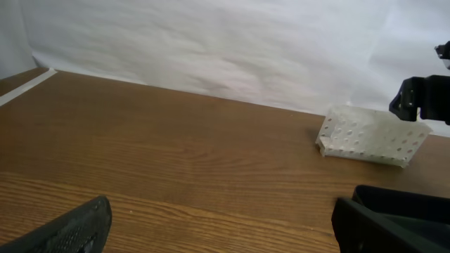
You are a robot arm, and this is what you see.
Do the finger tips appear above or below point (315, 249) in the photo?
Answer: above
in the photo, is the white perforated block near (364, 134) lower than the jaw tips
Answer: no
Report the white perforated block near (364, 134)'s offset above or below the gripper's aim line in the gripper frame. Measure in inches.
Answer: down 5.4 in
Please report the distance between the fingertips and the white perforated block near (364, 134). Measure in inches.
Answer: 17.6 in
